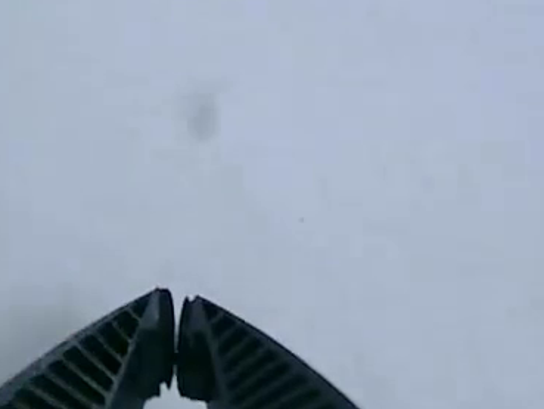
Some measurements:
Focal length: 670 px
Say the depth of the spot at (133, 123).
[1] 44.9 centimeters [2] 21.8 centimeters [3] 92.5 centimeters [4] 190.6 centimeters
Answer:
2
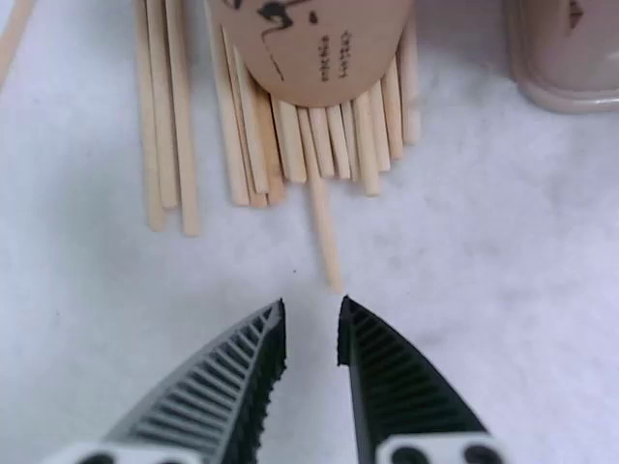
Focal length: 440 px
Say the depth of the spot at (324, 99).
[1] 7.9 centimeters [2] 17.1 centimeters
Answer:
2
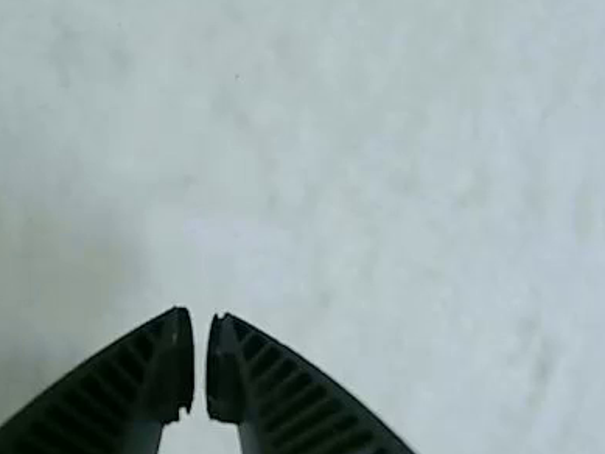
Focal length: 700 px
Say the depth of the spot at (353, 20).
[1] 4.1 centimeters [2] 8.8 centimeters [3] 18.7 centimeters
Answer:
3
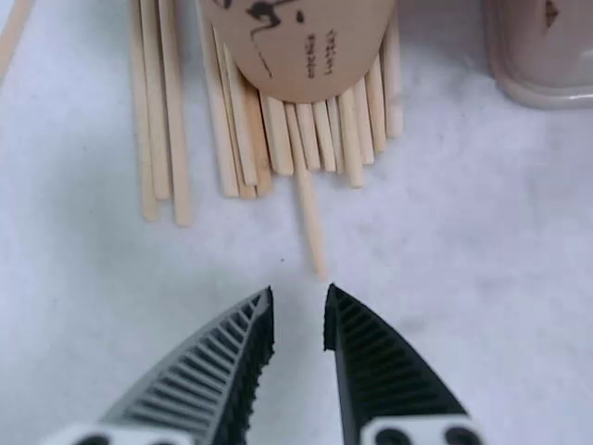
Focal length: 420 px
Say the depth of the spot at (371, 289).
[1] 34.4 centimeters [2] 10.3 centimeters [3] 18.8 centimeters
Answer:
3
